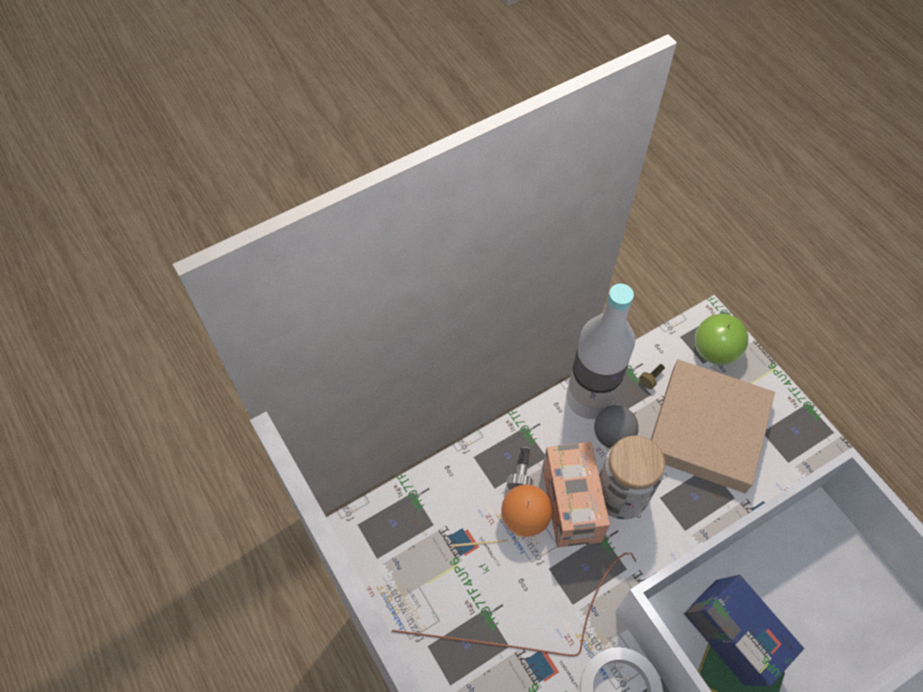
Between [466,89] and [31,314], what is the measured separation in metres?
1.351

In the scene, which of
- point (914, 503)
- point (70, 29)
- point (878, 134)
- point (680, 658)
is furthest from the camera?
point (70, 29)

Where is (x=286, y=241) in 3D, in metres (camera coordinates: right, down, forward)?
(-0.226, -0.134, 1.112)

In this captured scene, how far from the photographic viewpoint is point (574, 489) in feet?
3.943

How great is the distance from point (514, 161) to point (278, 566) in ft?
3.510

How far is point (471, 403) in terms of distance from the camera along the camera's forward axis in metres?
1.892

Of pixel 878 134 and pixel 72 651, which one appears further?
pixel 878 134

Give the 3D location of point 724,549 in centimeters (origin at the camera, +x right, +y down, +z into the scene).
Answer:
(37.6, 29.1, 123.4)

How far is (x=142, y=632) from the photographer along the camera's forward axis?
1795 mm

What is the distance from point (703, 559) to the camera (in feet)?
3.912

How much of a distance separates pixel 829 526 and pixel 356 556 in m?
0.688

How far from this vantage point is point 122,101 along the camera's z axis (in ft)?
8.315

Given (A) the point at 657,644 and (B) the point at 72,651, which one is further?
(B) the point at 72,651

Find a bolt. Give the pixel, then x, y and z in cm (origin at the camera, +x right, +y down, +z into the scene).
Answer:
(651, 377), at (29.6, 4.9, 134.6)

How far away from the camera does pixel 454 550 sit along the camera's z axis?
1240mm

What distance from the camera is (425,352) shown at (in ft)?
5.177

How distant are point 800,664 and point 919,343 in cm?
126.7

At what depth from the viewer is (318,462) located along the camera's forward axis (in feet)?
5.547
